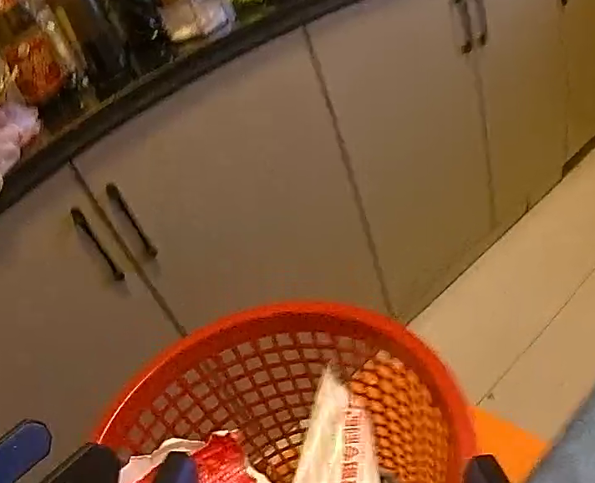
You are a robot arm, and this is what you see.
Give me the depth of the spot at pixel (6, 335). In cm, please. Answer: 61.2
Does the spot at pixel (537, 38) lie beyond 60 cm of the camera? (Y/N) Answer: Y.
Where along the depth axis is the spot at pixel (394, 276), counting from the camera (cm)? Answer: 107.6
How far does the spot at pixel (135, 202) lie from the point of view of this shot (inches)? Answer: 26.6
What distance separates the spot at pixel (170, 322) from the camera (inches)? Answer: 30.4
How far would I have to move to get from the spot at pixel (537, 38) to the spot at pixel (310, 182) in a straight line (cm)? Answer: 73.9
